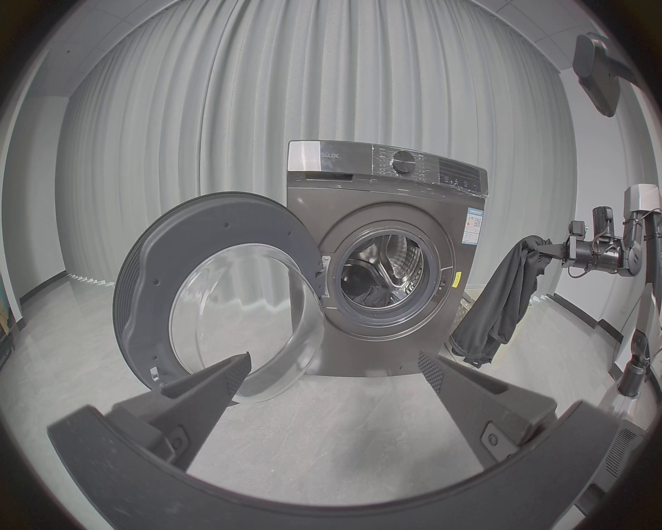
From the lens, the surface at 270,329 is about 0.38 m away.
The 3D distance between the surface at 354,315 and the surface at 379,390 comes to 0.37 m.
The estimated distance from the surface at 263,245 to the surface at 472,179 is 0.58 m.
The camera is separated from the surface at 263,245 by 0.31 m.
Looking through the camera, the surface at 268,317 is about 0.37 m away.
A straight line from the surface at 268,317 to the surface at 270,329 would be 0.03 m long.
By my estimate, the surface at 297,178 is 0.43 m from the camera.
